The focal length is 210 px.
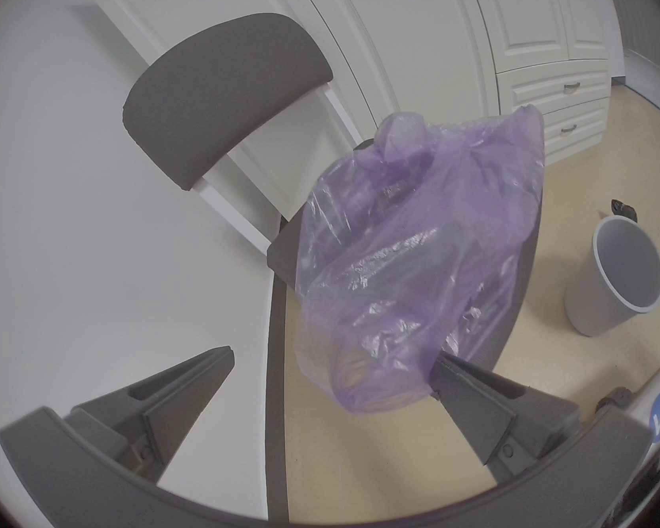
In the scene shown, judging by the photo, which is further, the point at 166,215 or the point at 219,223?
the point at 219,223

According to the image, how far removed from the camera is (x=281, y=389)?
2.143ft

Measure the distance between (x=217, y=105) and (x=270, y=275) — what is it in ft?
2.283

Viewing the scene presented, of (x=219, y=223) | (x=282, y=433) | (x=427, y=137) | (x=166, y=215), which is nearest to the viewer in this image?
(x=427, y=137)

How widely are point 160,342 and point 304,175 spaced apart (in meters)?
0.582

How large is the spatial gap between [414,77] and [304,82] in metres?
0.293

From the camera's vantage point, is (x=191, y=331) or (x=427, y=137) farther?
(x=191, y=331)

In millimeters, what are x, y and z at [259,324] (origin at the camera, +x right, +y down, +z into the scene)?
(-250, 219, 703)

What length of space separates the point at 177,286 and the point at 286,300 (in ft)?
1.598

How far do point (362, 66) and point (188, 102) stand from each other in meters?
0.391

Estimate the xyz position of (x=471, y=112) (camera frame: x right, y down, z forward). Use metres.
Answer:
(0.417, -0.431, 0.431)

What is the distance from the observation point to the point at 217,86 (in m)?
0.223

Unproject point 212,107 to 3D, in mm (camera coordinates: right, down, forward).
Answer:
(-177, -233, 232)

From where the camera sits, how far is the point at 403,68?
0.354 metres

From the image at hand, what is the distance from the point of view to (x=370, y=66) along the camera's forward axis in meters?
0.353

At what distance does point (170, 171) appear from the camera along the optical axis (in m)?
0.235

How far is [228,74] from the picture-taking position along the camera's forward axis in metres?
0.224

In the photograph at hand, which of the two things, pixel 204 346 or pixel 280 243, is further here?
pixel 204 346

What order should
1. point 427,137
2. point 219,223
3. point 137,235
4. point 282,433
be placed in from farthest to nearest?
point 219,223
point 282,433
point 137,235
point 427,137

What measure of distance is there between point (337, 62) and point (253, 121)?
0.901 feet

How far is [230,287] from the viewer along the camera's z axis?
0.645m

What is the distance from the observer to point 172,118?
20.3cm

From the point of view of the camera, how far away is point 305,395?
2.054 ft
